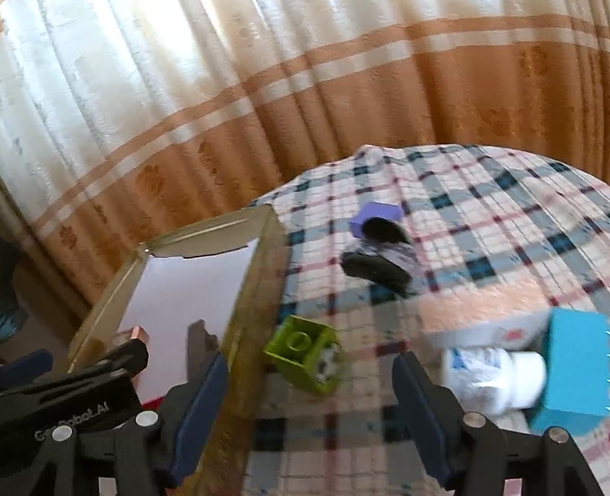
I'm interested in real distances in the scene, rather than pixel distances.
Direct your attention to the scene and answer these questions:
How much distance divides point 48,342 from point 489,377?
150.8 cm

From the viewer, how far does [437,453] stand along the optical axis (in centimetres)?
6.0

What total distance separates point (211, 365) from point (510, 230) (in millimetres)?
261

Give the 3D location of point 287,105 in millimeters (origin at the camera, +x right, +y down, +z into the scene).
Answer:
(-33, -277, 564)

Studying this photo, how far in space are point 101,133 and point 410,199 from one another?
67.5 centimetres

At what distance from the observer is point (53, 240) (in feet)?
2.511

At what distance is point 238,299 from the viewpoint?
0.202 metres

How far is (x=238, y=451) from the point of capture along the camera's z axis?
15.3cm

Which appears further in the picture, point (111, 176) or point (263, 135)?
point (111, 176)

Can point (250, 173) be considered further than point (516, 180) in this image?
Yes

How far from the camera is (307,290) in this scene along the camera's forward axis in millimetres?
273

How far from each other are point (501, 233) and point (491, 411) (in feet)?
0.561

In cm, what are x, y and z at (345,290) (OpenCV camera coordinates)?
(3.4, 3.5, 25.7)

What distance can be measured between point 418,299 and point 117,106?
743 millimetres

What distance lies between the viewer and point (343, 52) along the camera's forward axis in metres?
0.486

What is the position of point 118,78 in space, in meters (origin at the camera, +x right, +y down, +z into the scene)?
(-0.438, -0.412, 0.563)

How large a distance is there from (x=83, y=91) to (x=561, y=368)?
0.870 m

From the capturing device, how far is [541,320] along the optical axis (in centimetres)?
13.4

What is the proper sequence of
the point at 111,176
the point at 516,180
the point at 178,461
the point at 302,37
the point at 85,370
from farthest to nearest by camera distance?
the point at 111,176
the point at 302,37
the point at 516,180
the point at 85,370
the point at 178,461

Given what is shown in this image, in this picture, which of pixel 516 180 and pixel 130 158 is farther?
pixel 130 158

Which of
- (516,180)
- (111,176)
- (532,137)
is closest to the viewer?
(516,180)

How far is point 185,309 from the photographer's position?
0.293 metres

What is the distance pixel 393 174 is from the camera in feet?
1.193
